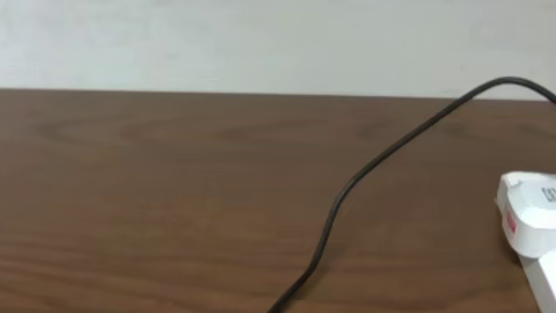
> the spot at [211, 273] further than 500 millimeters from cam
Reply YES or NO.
NO
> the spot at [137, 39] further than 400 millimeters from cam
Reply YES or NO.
YES
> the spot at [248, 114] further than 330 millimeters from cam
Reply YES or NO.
YES
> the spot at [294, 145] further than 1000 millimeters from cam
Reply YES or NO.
NO
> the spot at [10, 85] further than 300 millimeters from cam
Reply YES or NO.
YES
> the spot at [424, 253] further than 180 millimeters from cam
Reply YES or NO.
YES
